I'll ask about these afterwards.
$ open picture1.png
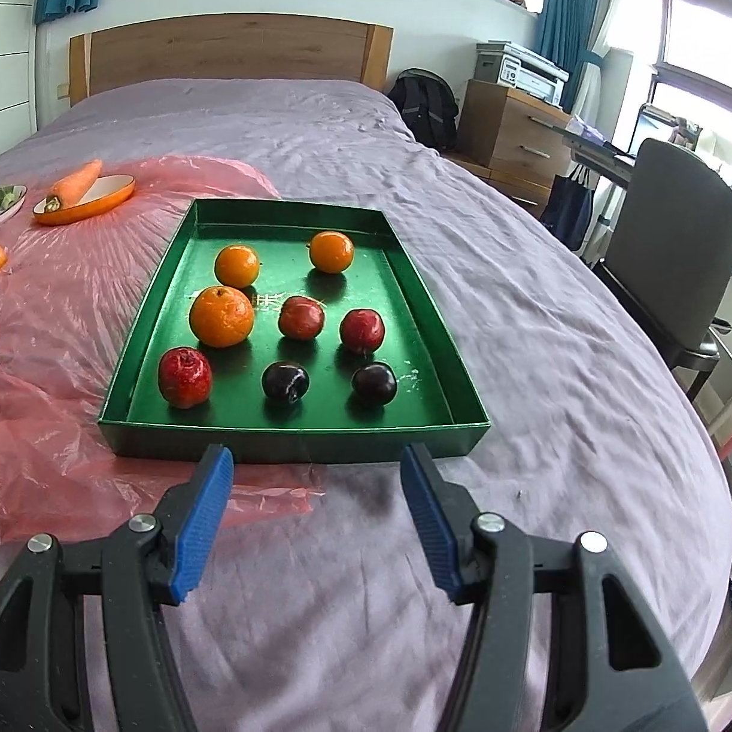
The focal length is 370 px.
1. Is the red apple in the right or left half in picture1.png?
left
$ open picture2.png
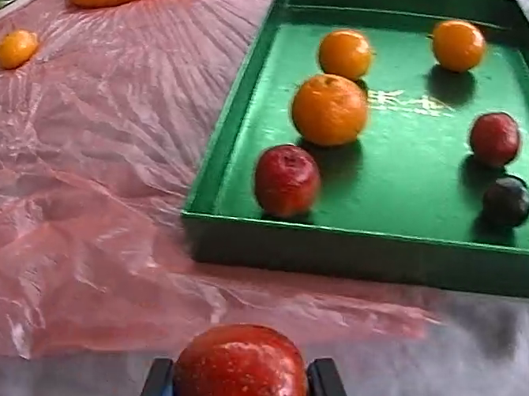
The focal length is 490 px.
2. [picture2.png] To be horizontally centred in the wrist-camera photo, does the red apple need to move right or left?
left
